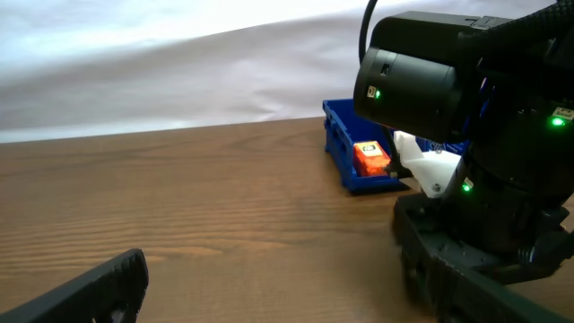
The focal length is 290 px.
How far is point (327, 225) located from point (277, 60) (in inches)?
13.60

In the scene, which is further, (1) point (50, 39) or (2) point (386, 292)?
(1) point (50, 39)

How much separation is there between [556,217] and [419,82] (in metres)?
0.103

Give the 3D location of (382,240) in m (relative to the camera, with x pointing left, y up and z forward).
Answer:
(-0.114, -0.088, 0.324)

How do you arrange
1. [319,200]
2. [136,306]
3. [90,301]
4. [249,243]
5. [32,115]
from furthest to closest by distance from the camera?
1. [32,115]
2. [319,200]
3. [249,243]
4. [136,306]
5. [90,301]

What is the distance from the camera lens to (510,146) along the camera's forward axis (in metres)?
0.150

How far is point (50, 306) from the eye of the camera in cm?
6.4

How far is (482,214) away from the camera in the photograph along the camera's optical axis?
0.173m

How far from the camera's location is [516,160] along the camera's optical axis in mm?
150

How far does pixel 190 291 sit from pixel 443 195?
0.791 ft

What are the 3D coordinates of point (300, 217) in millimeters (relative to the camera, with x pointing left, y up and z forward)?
(-24, -69, 364)

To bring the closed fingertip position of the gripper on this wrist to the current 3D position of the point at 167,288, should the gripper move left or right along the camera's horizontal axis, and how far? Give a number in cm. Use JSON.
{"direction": "left", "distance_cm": 11.3}

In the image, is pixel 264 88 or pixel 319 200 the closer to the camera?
pixel 319 200

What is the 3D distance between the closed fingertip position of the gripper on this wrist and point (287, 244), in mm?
238

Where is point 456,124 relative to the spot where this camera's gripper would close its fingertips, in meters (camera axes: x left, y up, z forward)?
(-0.094, 0.056, 0.059)

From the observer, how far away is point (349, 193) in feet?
1.312

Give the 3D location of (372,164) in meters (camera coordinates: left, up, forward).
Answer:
(-0.120, -0.003, 0.381)

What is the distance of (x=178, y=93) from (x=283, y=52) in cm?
22.1

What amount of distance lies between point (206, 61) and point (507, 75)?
0.498m

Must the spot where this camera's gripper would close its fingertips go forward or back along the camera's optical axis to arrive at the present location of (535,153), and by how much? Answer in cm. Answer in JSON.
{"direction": "forward", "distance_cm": 4.7}

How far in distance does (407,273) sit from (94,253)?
0.341 m

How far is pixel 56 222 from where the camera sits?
377mm

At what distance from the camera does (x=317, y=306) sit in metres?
0.262

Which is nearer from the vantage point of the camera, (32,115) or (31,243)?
(31,243)

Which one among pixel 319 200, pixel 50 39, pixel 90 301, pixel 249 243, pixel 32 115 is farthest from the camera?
pixel 32 115

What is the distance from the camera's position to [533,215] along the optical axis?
158 mm

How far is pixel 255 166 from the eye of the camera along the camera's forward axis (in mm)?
473
